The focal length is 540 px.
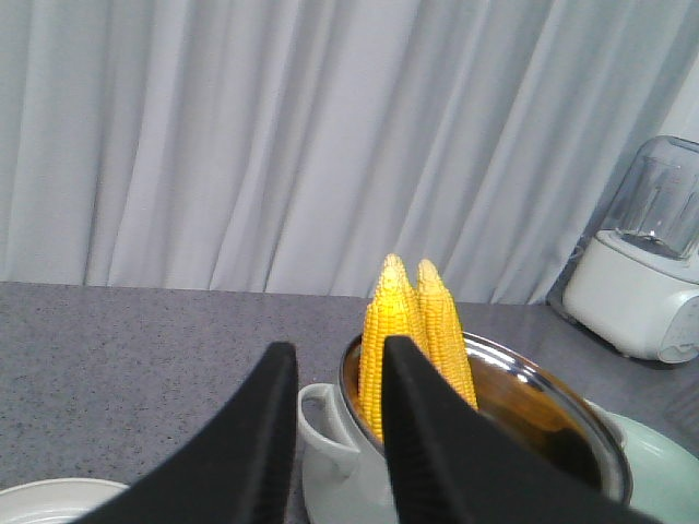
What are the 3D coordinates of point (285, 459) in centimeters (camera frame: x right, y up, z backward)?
(-1.0, -4.1, -10.2)

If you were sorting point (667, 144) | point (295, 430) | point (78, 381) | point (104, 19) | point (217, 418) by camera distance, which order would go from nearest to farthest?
point (217, 418) < point (295, 430) < point (78, 381) < point (104, 19) < point (667, 144)

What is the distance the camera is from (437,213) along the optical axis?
88.2cm

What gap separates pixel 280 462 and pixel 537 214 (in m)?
0.93

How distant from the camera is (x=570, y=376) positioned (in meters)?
0.83

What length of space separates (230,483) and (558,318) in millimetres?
1054

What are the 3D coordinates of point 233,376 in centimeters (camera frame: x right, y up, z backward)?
(-11.8, -15.4, -61.4)

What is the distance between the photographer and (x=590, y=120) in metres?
0.88

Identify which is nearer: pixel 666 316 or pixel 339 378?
pixel 339 378

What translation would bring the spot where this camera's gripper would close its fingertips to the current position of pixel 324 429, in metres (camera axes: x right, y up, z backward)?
(-0.010, -0.116, -0.300)

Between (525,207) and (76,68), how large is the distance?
2.361 ft

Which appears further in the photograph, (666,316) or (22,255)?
(666,316)

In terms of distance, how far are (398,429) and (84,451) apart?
1.480ft

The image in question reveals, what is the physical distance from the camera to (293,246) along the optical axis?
78.8 centimetres

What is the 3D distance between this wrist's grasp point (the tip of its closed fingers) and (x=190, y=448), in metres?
0.05

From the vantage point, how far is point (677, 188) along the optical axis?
94.1 centimetres

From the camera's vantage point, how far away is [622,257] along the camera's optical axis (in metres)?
0.92

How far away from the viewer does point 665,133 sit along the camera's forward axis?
3.144 feet

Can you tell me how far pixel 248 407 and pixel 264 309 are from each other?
689 millimetres

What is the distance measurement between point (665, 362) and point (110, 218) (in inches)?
37.27

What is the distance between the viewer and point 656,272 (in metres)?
0.88

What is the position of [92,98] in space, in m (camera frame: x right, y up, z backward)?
(-0.276, 0.161, -0.615)

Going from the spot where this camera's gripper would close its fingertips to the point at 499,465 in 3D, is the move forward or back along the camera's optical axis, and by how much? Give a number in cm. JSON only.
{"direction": "back", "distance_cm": 5.0}

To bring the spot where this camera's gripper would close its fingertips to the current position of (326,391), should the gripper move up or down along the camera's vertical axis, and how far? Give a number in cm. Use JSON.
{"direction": "down", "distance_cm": 8.9}

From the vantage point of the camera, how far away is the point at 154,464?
1.555ft

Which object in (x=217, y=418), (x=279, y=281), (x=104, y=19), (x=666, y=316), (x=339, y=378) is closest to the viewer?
(x=217, y=418)

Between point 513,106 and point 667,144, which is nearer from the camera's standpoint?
point 513,106
